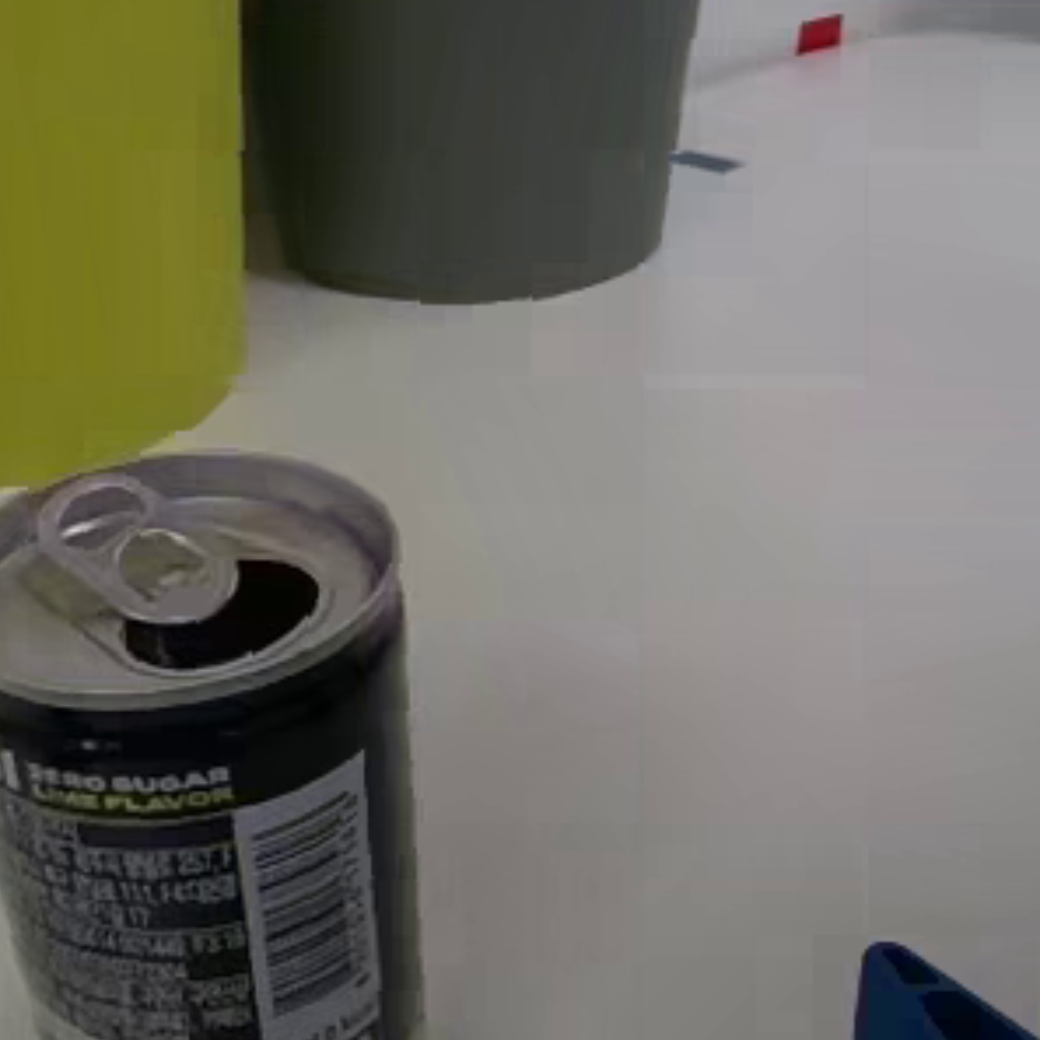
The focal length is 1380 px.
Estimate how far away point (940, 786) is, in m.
0.260
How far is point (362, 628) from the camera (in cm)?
14.4
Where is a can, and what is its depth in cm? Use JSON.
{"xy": [208, 880], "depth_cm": 14.4}
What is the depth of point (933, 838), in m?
0.247
